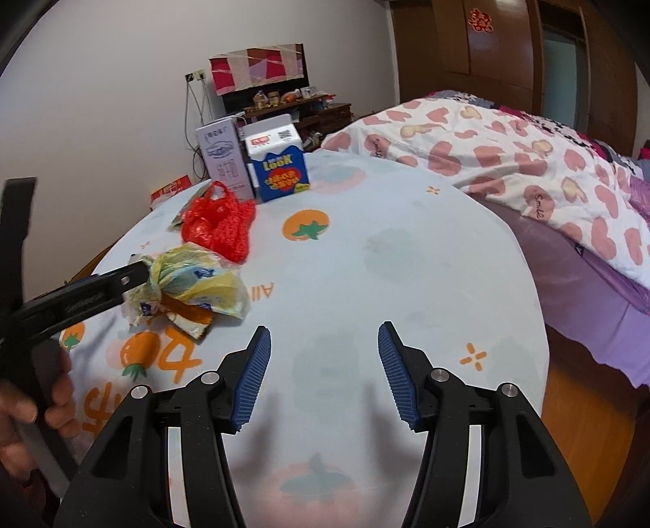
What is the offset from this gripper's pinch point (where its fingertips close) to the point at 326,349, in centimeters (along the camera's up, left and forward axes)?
(-2.1, -0.2, 4.0)

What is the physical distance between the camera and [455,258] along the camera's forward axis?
0.671ft

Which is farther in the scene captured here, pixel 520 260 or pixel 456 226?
pixel 456 226

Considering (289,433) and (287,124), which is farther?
(287,124)

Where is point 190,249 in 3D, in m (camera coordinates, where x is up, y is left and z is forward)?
(0.014, 0.115, 0.199)

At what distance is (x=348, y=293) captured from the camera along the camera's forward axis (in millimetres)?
202

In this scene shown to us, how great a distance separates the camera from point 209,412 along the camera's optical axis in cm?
5.6

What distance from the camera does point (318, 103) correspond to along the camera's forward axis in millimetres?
2000

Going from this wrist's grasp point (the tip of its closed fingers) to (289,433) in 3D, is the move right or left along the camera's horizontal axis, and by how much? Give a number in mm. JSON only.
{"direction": "left", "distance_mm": 20}

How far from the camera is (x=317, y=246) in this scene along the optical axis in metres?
0.251

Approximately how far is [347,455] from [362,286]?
5.13 inches

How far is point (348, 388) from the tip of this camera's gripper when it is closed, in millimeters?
46

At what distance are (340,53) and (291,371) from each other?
337.5 cm

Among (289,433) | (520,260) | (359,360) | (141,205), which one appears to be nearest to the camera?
(289,433)

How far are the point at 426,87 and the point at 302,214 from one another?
153.39 inches

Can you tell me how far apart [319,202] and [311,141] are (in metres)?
2.063

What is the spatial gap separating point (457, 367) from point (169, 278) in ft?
0.751

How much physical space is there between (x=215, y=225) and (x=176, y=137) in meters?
1.951

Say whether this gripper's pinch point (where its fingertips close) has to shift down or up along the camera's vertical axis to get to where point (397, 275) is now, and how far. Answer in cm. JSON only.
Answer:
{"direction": "up", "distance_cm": 2.9}

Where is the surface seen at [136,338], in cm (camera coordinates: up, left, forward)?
(-7.3, 18.7, 19.5)

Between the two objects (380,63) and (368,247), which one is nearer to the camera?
(368,247)

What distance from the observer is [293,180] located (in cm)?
34.0

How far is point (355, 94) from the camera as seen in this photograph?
273.9 cm

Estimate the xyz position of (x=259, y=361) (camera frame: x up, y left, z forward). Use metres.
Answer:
(-0.039, 0.025, 0.095)

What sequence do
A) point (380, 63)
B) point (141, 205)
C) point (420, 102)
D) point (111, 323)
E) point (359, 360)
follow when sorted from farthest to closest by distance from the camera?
point (380, 63) > point (141, 205) > point (420, 102) > point (111, 323) > point (359, 360)

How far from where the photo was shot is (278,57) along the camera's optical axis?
164.9 cm

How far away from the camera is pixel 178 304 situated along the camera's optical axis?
0.199 metres
